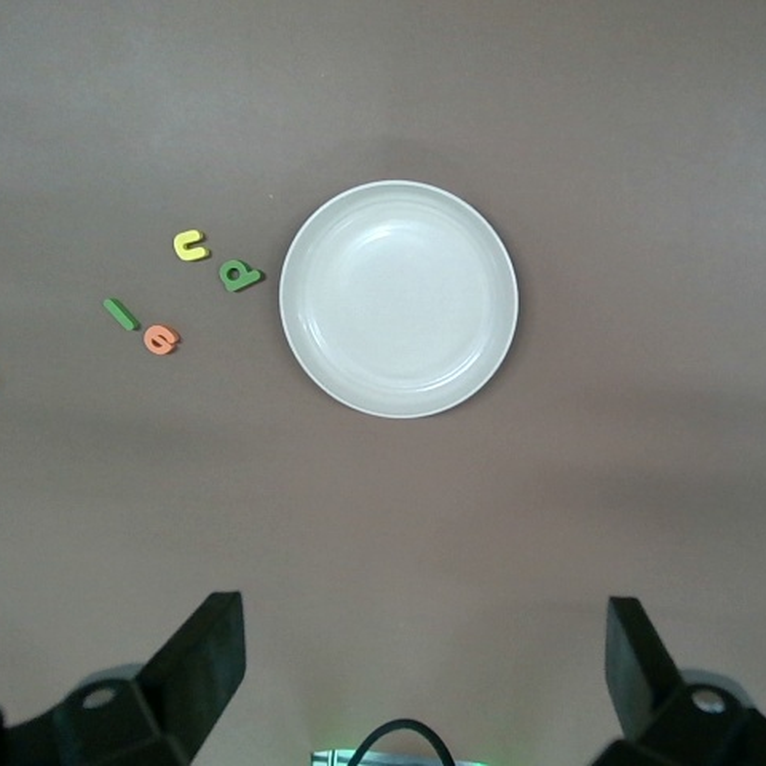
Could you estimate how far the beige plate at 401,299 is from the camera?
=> 534 mm or so.
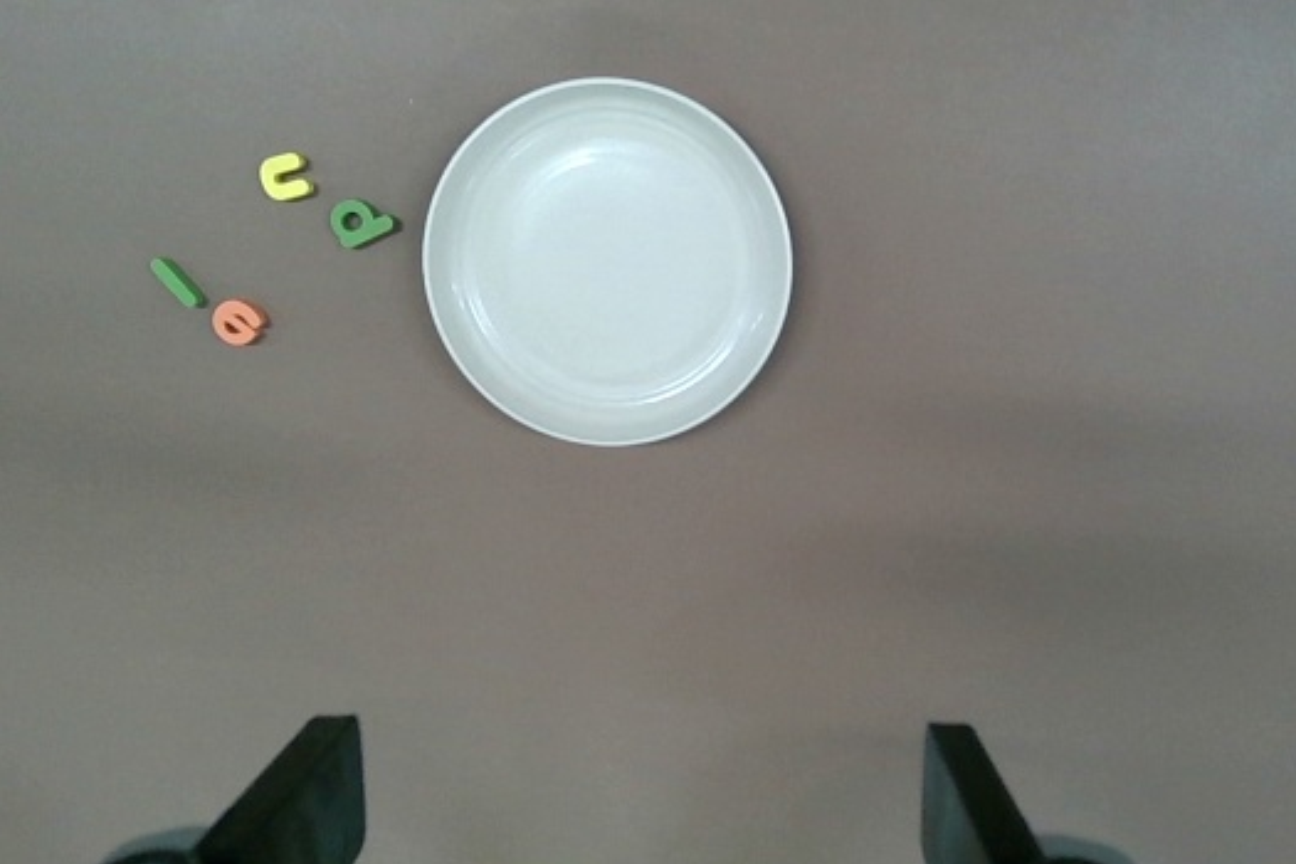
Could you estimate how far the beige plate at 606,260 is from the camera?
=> 534 mm or so.
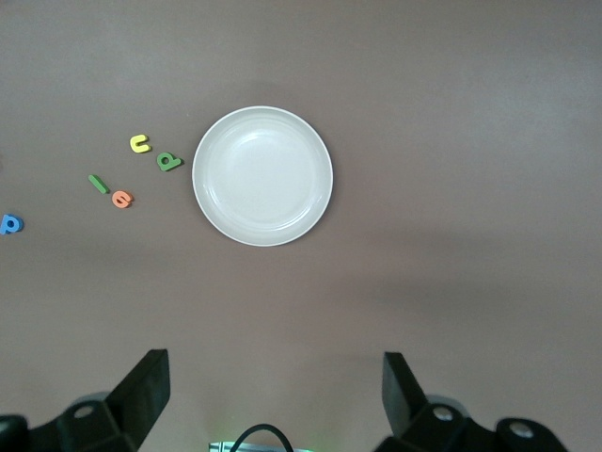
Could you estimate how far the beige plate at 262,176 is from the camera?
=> 534 mm or so.
